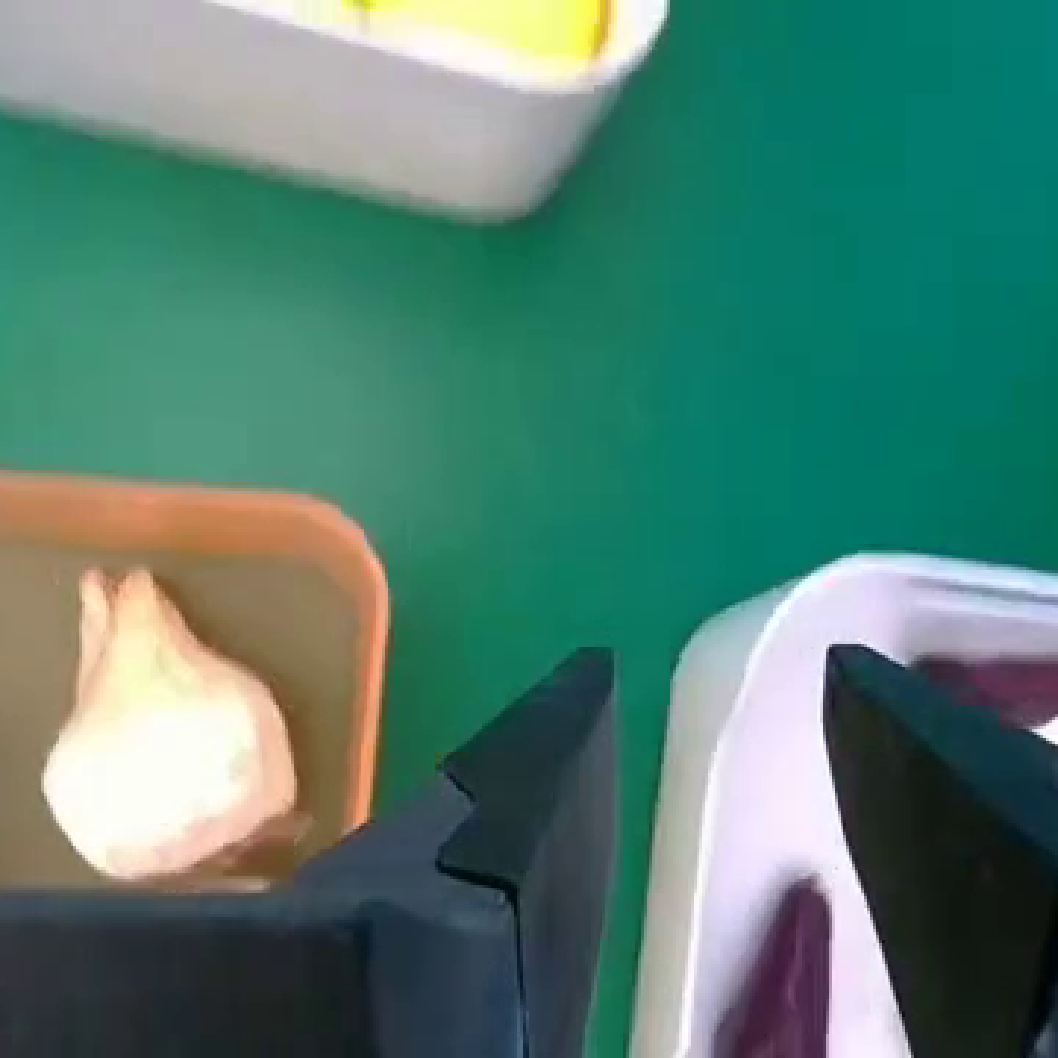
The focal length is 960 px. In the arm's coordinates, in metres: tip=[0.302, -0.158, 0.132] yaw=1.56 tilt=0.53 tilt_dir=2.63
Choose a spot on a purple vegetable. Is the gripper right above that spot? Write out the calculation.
Purple vegetable: at (777, 1015)
Spot straight below the gripper: (528, 670)
Offset right in the picture ~ 0.061 m
Offset up in the picture ~ -0.085 m
Picture right, in the arm's axes = (cos(yaw), sin(yaw)) = (cos(1.56), sin(1.56)) = (0.011, 1.000)
Picture up, in the arm's axes = (-sin(yaw), cos(yaw)) = (-1.000, 0.011)
Move = offset right * picture right + offset up * picture up = 0.061 * (0.011, 1.000) + (-0.085) * (-1.000, 0.011) = (0.086, 0.060) m
New position = tip + move = (0.302, -0.158) + (0.086, 0.060) = (0.388, -0.098) m
Length of the move = sqrt(0.086**2 + 0.060**2) = 0.105 m
Lined up (within 0.02 m)? 0.105 >= 0.02, so no
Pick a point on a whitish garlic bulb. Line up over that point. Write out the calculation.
Whitish garlic bulb: at (168, 777)
Spot straight below the gripper: (528, 670)
Offset right in the picture ~ -0.075 m
Offset up in the picture ~ -0.019 m
Picture right, in the arm's axes = (cos(yaw), sin(yaw)) = (cos(1.56), sin(1.56)) = (0.011, 1.000)
Picture up, in the arm's axes = (-sin(yaw), cos(yaw)) = (-1.000, 0.011)
Move = offset right * picture right + offset up * picture up = -0.075 * (0.011, 1.000) + (-0.019) * (-1.000, 0.011) = (0.018, -0.075) m
New position = tip + move = (0.302, -0.158) + (0.018, -0.075) = (0.320, -0.233) m
Length of the move = sqrt(0.018**2 + (-0.075)**2) = 0.077 m
Lined up before the move (within 0.02 m)? 0.077 >= 0.02, so no
